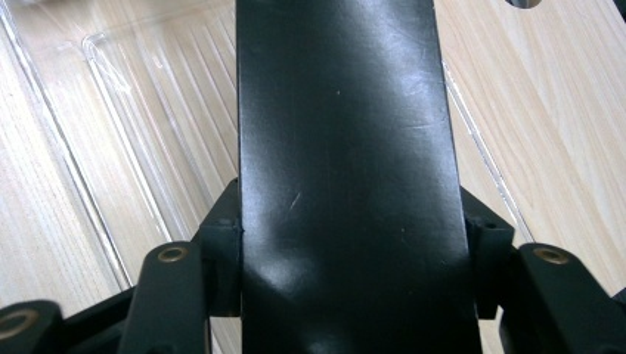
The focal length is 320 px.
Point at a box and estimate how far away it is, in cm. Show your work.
Pixel: (340, 111)
Opposite edges: (241, 180), (456, 174)
Size in pixels = sqrt((456 - 241)^2 + (180 - 174)^2) = 215 px
Physical size: about 5.1 cm
Depth = focal length * physical size / size in pixels = 320 * 5.1 / 215 = 7.6 cm
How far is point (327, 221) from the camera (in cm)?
7.4
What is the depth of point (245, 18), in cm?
8.2
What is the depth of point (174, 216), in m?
0.186
